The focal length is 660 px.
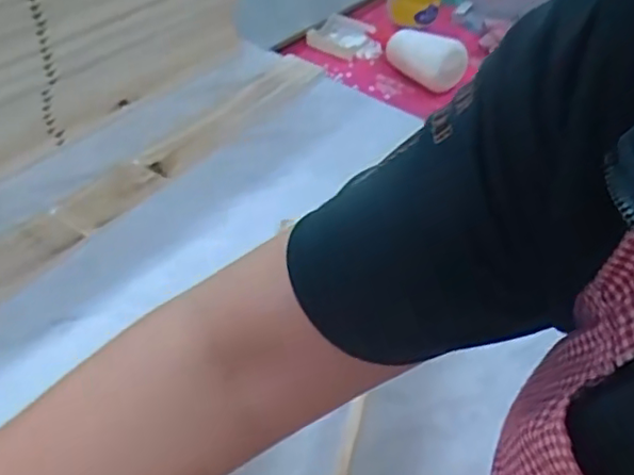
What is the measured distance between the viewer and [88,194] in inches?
24.10

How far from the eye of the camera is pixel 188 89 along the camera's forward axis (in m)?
0.77

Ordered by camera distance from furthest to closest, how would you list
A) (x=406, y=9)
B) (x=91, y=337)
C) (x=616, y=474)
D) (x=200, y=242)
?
(x=406, y=9), (x=200, y=242), (x=91, y=337), (x=616, y=474)

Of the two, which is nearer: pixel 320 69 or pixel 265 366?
pixel 265 366

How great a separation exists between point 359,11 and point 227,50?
0.25 m

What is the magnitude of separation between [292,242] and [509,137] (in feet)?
0.32

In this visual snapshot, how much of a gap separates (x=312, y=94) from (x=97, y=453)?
1.886ft

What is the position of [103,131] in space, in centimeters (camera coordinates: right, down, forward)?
(-22.8, -11.3, 69.9)

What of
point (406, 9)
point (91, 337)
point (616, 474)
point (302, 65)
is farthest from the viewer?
point (406, 9)

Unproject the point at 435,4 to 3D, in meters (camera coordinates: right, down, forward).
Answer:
(0.168, -0.332, 0.945)

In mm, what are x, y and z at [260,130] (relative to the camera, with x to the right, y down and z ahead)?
(-61, -116, 711)

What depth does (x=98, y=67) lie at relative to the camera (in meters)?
0.67

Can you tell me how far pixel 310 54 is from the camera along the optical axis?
86.7 centimetres

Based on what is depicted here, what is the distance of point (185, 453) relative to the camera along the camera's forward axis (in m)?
0.28

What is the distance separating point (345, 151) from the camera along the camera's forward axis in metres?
0.72

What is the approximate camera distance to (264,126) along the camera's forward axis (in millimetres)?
720

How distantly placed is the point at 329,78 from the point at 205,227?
0.995 feet

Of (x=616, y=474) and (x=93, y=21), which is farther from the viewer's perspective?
(x=93, y=21)

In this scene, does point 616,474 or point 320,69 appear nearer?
point 616,474

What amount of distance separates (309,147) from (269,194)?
0.294ft

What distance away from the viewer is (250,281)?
0.29 meters

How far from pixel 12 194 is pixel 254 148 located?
240mm

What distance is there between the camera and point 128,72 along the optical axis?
27.67 inches
